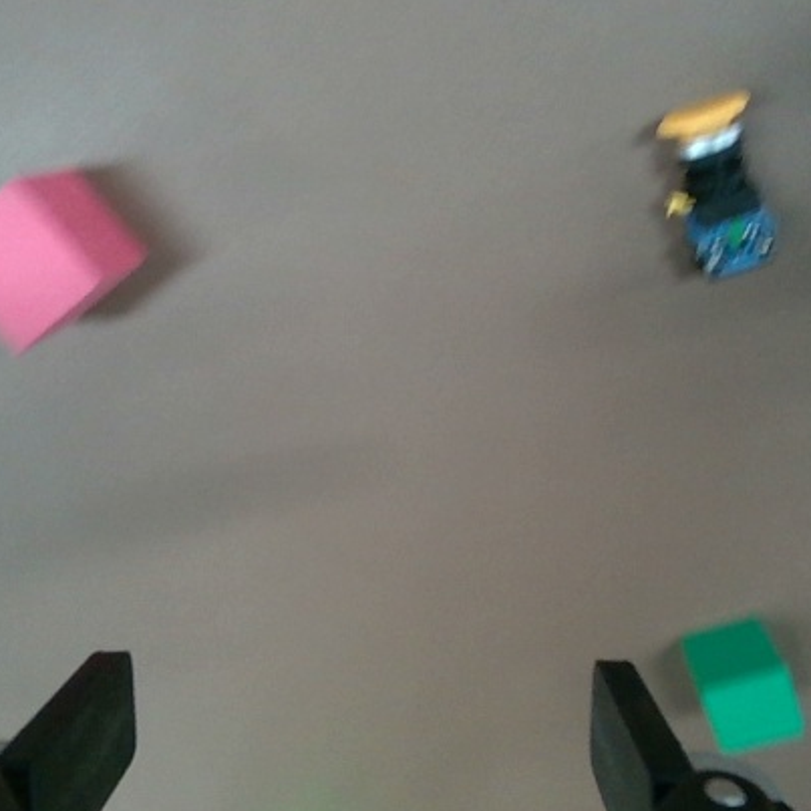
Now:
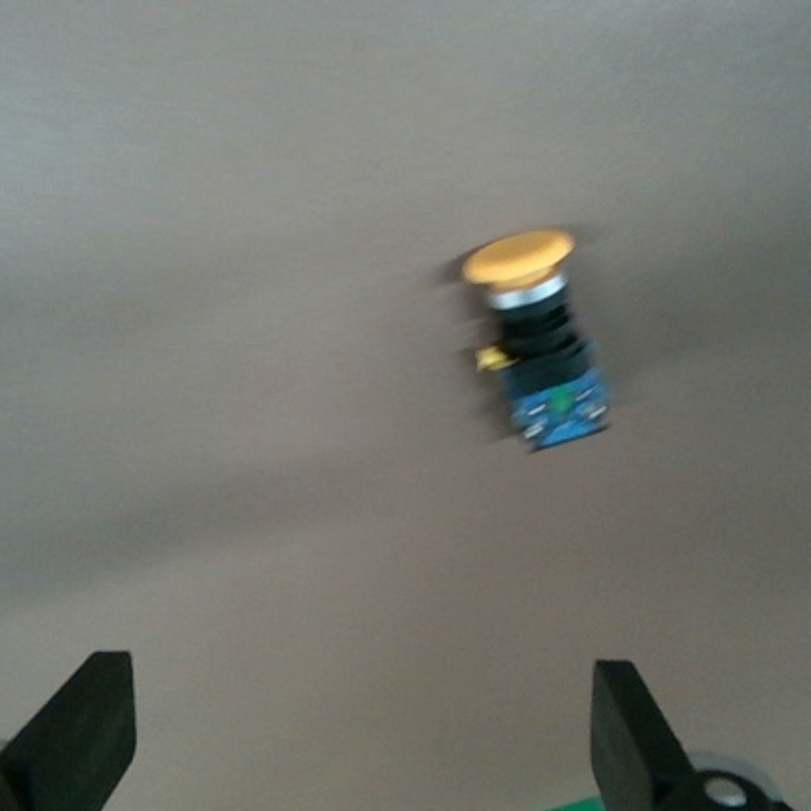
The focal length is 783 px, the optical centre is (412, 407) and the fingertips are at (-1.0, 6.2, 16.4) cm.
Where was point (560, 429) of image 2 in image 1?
[733, 262]
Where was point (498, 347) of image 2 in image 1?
[683, 192]
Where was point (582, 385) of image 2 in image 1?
[755, 220]
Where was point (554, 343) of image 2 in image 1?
[730, 188]
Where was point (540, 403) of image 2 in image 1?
[716, 240]
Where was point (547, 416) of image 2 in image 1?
[722, 251]
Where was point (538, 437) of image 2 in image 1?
[714, 270]
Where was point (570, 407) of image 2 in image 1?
[742, 243]
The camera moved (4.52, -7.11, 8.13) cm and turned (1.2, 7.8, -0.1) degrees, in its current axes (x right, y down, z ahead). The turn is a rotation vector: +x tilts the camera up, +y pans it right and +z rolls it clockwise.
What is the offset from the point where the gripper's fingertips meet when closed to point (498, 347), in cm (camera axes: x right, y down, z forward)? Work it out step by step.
Match in image 1: (683, 192)
Lens distortion: small
Without the rotation = (683, 192) rotated by (-1.2, -7.8, 0.1) degrees = (568, 217)
Shift in y = 217 − 347 = -130 px
Pixels from centre = 217 − 407 = -190 px
Depth = (focal length × move down − pixels from centre × move ahead) / shift = (783 × (-7.11) − (-190) × 8.13) / (-130) = (-5567.13 − (-1544.7)) / (-130) = -4022.43 / (-130) = 30.9 cm
Right of the camera = (x − centre x) × depth / focal length = (498 − 412) × 30.9 / 783 = 3.4 cm
Down from the camera = (y − centre y) × depth / focal length = (347 − 407) × 30.9 / 783 = -2.4 cm
From the fingertips = (right, down, depth) − fingertips = (3.4, -2.4, 30.9) − (-1.0, 6.2, 16.4) = (4.4, -8.6, 14.5) cm
Between the fingers? no
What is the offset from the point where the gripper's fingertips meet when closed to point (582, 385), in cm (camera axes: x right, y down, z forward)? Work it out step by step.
Match in image 1: (755, 220)
Lens distortion: small
Without the rotation = (755, 220) rotated by (-1.2, -7.8, 0.1) degrees = (633, 246)
Shift in y = 246 − 385 = -139 px
Pixels from centre = 246 − 407 = -161 px
Depth = (focal length × move down − pixels from centre × move ahead) / shift = (783 × (-7.11) − (-161) × 8.13) / (-139) = (-5567.13 − (-1308.93)) / (-139) = -4258.2 / (-139) = 30.6 cm
Right of the camera = (x − centre x) × depth / focal length = (582 − 412) × 30.6 / 783 = 6.6 cm
Down from the camera = (y − centre y) × depth / focal length = (385 − 407) × 30.6 / 783 = -0.9 cm
From the fingertips = (right, down, depth) − fingertips = (6.6, -0.9, 30.6) − (-1.0, 6.2, 16.4) = (7.6, -7.1, 14.2) cm
Between the fingers? no
